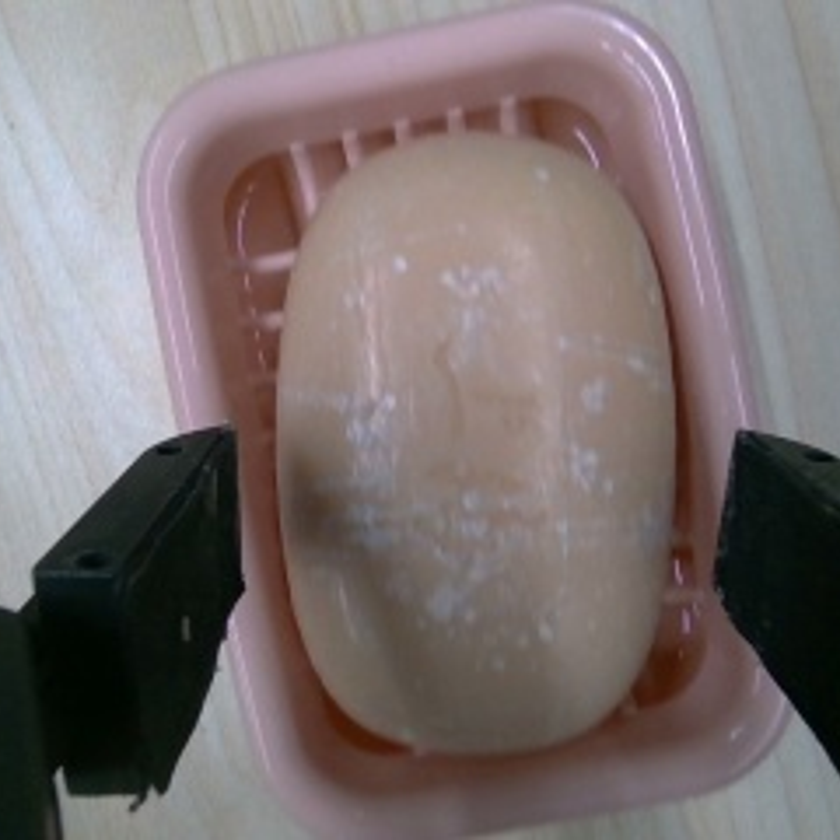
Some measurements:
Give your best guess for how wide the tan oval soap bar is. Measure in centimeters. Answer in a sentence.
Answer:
It's about 5.6 cm across.
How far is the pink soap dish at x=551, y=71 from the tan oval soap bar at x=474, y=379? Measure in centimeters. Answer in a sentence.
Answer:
I'd say 5.1 cm.
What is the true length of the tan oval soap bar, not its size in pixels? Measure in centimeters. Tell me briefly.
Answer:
Probably 8.8 cm.
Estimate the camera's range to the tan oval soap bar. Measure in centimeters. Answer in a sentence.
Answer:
That's 10.2 cm.
